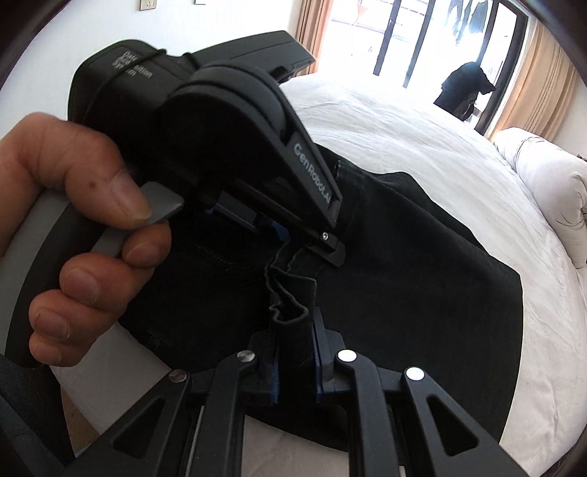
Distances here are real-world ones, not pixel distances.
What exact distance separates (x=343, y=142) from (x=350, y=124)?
0.282 feet

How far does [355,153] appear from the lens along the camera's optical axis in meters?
0.286

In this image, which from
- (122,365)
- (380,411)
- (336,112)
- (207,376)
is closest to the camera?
(380,411)

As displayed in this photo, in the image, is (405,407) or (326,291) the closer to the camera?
(405,407)

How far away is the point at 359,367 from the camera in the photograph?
68mm

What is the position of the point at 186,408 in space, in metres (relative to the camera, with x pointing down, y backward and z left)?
(0.051, -0.055, 0.035)

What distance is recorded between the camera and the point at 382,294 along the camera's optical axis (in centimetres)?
15.8

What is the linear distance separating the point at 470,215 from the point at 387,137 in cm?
20.1

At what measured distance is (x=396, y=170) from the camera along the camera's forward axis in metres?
0.281

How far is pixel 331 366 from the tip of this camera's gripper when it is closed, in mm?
58

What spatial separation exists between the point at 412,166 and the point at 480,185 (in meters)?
0.205

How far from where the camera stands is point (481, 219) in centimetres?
27.3

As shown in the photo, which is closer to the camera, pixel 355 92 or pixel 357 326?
pixel 357 326

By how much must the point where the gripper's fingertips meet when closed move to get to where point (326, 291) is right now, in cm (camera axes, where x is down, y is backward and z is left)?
(-0.9, -2.9, -2.3)

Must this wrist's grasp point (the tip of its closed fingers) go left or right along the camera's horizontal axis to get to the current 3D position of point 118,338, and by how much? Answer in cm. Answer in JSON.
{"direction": "left", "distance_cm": 13.7}

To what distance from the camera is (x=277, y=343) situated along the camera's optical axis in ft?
0.287

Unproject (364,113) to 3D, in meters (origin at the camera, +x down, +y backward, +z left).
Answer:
(-0.290, -0.386, -0.147)

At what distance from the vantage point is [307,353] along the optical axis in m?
0.081

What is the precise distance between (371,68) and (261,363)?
2.683 meters

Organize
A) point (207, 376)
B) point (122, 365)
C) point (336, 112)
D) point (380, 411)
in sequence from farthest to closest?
1. point (336, 112)
2. point (122, 365)
3. point (207, 376)
4. point (380, 411)

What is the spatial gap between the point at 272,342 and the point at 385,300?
4.07 inches

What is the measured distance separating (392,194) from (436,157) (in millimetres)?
285

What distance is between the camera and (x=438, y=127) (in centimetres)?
48.2

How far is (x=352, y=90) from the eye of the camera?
48.4 cm

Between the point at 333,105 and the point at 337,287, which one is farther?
the point at 333,105

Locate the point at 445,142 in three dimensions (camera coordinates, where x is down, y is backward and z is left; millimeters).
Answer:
(-273, -411, -374)

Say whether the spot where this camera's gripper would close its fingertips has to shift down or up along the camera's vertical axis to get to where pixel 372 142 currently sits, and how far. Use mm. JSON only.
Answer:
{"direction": "up", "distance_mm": 214}
